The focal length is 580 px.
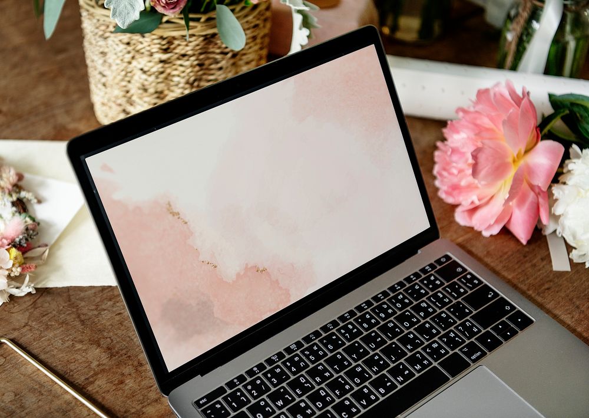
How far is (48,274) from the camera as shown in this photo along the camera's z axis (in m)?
0.67

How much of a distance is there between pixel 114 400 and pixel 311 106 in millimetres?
349

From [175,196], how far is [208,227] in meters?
0.04

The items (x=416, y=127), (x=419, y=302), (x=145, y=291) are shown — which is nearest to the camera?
(x=145, y=291)

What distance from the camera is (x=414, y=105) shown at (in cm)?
86

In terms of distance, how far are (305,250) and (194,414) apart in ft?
0.63

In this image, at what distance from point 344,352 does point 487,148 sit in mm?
278

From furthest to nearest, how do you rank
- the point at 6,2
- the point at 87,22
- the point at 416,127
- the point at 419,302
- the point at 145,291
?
the point at 6,2
the point at 416,127
the point at 87,22
the point at 419,302
the point at 145,291

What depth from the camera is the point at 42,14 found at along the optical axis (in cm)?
104

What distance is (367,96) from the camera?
63cm

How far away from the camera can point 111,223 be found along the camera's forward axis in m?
0.51

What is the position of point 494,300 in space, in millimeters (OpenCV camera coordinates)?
(213, 97, 619)

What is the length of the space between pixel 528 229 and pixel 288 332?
32 cm

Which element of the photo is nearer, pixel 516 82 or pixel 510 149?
pixel 510 149

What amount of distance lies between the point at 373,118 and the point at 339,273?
17 cm

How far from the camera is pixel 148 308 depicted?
0.52m

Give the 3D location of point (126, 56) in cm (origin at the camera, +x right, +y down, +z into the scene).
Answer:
(-21, -19, 72)

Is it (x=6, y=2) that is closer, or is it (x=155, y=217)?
(x=155, y=217)

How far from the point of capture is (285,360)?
56 centimetres

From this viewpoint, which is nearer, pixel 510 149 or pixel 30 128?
pixel 510 149

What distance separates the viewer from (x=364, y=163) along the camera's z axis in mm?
633

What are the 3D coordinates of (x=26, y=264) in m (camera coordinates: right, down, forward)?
(-0.30, 0.06, 0.66)

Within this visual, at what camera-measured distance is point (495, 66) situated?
0.99 meters
